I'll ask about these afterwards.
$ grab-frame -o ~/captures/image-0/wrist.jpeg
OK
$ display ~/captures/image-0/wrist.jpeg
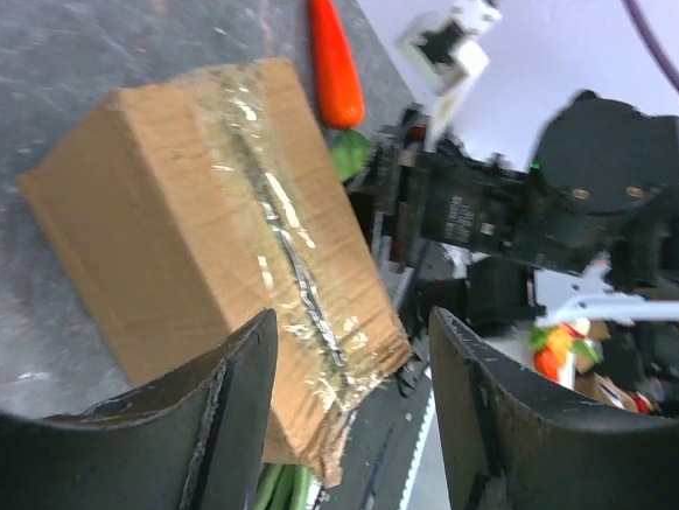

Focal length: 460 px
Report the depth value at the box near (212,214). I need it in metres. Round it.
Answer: Approximately 0.22 meters.
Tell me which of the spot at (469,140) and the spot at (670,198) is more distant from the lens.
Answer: The spot at (469,140) is the more distant one.
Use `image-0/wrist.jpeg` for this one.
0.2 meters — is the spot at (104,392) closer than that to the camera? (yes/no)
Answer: No.
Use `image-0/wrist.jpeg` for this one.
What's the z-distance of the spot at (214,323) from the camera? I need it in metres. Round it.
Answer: Maybe 0.22 meters.
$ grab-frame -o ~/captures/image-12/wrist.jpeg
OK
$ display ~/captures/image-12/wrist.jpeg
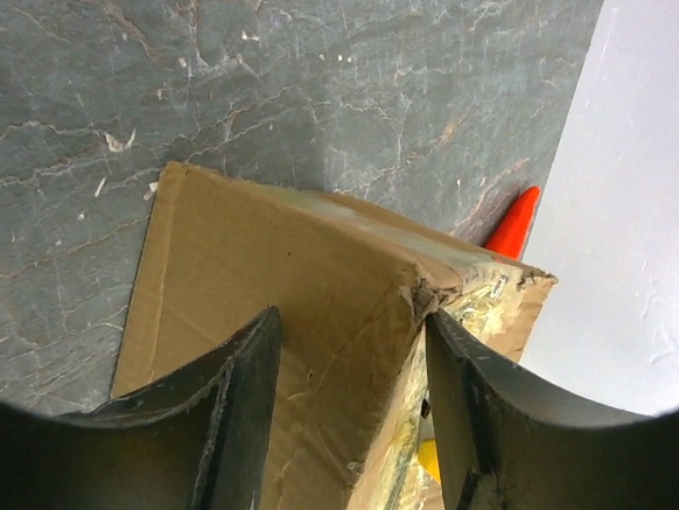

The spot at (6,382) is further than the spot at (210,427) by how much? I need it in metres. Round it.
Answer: Just about 0.10 meters.
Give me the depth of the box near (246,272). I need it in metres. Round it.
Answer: Close to 0.17 meters.
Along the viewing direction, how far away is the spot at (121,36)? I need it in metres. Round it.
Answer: Maybe 0.17 meters.
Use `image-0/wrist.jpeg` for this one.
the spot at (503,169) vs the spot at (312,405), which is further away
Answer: The spot at (503,169), by depth.
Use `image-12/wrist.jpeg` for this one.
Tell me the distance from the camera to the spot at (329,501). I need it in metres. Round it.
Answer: It's about 0.14 meters away.
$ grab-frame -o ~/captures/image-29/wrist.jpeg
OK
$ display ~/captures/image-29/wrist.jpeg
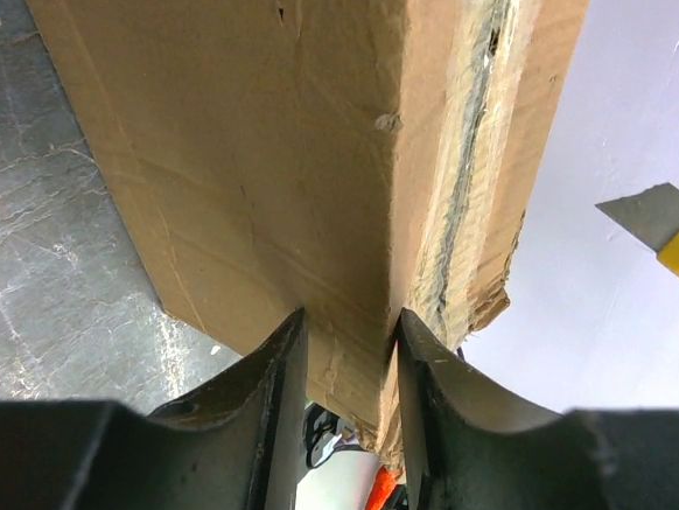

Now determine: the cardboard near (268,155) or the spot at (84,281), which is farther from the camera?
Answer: I'd go with the spot at (84,281).
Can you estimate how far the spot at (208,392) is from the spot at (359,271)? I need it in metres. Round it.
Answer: About 0.05 meters apart.
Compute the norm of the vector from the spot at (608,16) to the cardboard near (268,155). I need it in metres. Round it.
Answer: About 0.57 meters, straight-line.
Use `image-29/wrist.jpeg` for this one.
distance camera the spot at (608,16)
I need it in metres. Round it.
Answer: 0.51 meters from the camera.
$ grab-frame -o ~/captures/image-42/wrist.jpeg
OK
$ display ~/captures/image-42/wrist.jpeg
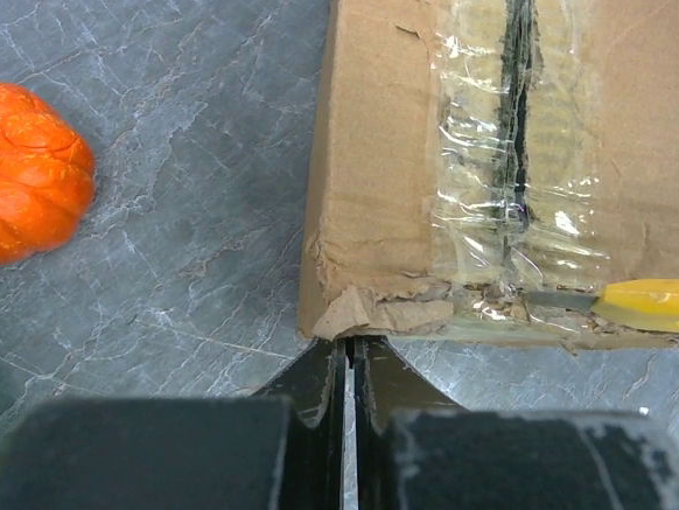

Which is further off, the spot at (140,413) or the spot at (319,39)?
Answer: The spot at (319,39) sits farther back.
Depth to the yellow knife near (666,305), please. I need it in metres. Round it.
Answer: 0.09 meters or so.
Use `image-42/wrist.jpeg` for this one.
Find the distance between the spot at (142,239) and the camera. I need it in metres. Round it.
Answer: Roughly 0.24 meters from the viewpoint.
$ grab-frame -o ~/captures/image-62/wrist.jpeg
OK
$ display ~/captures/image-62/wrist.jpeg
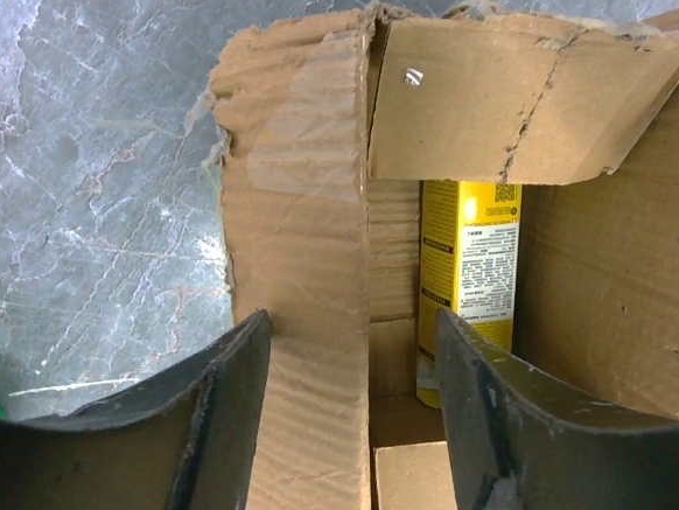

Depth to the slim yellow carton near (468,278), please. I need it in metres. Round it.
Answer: Maybe 0.24 meters.
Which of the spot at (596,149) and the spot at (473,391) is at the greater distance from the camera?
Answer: Probably the spot at (596,149).
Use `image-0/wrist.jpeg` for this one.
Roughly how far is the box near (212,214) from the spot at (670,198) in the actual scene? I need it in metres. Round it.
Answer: 0.21 meters
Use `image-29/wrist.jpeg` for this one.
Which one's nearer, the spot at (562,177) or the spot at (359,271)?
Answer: It looks like the spot at (359,271) is nearer.
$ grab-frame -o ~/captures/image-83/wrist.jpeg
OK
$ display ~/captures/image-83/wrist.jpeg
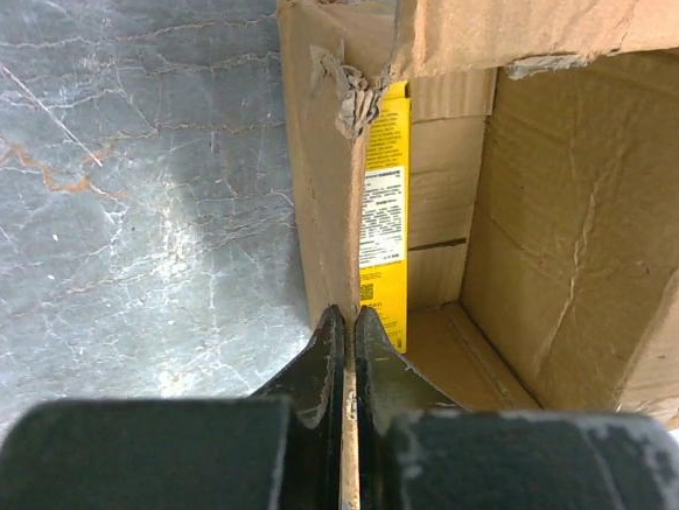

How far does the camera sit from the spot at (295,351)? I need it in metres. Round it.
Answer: The depth is 0.31 meters.
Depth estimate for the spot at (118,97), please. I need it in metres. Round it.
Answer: About 0.19 meters from the camera.
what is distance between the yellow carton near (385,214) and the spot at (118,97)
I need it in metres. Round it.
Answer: Approximately 0.13 meters.
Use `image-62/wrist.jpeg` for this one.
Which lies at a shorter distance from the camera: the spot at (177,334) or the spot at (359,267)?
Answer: The spot at (359,267) is the nearer one.
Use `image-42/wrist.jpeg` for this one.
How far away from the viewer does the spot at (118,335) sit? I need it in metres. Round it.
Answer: Depth: 0.23 meters.
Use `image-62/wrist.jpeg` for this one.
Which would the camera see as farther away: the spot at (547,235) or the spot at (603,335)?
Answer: the spot at (547,235)
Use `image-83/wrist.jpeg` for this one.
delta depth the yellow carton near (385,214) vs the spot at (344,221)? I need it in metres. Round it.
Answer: Just about 0.10 meters.
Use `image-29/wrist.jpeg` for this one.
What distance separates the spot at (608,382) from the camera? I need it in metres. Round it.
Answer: Somewhere near 0.69 meters.
